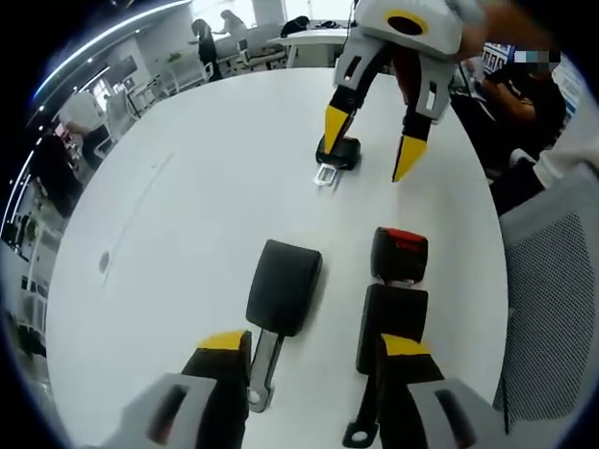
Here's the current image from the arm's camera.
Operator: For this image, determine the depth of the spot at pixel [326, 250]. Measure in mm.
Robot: Estimated at 189 millimeters.
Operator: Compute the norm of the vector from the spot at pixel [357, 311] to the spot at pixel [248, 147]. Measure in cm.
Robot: Just about 25.7 centimeters.
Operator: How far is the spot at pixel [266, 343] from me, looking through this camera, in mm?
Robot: It's roughly 149 millimeters from the lens.
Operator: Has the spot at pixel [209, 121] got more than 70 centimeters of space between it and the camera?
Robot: no
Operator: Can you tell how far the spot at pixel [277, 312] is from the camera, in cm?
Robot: The spot at pixel [277, 312] sits about 14.0 centimeters away.
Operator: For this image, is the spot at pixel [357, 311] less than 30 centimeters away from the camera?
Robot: yes
